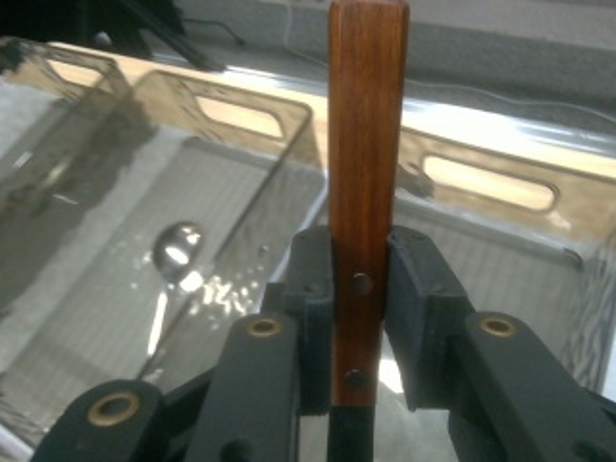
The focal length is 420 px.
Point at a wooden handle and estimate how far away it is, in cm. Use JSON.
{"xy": [368, 22], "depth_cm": 7.4}
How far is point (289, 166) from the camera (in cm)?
27.6
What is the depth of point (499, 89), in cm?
128.6
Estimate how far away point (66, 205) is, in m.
0.345
